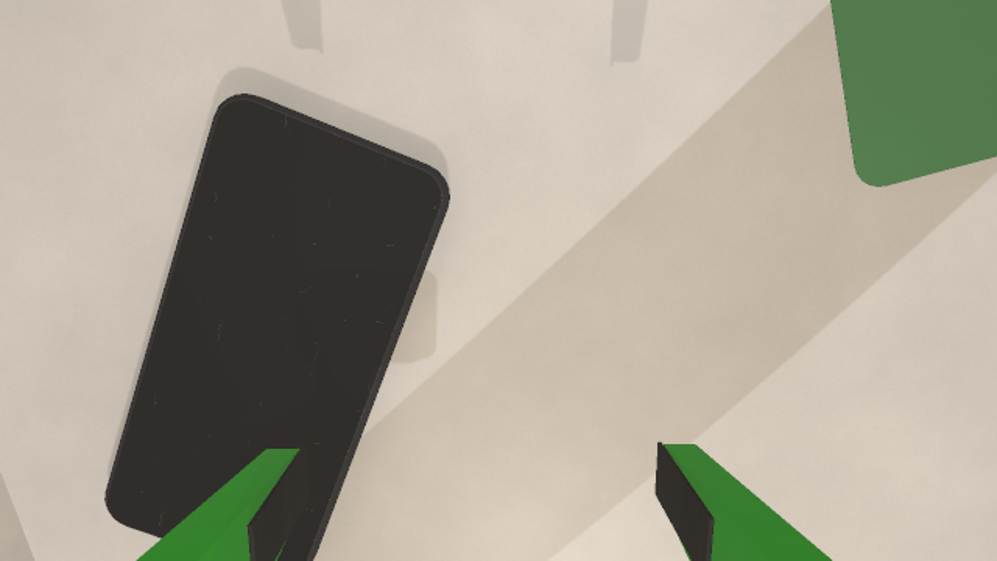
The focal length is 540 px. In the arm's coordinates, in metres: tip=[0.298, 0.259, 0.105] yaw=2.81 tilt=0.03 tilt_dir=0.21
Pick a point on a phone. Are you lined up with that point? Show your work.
Phone: pixel (274, 314)
Where the gripper would land: (489, 347)
Offset right in the image ≈ -0.067 m
Offset up in the image ≈ 0.014 m
Image right, in the arm's axes = (cos(yaw), sin(yaw)) = (cos(2.81), sin(2.81)) = (-0.946, 0.326)
Image up, in the arm's axes = (-sin(yaw), cos(yaw)) = (-0.326, -0.946)
Move = offset right × image right + offset up × image up = -0.067 × (-0.946, 0.326) + 0.014 × (-0.326, -0.946) = (0.059, -0.035) m
Target = tip + move = (0.298, 0.259) + (0.059, -0.035) = (0.357, 0.224) m
Length of the move = √(0.059² + (-0.035)²) = 0.069 m
Lined up (within 0.02 m)? 0.069 ≥ 0.02, so no
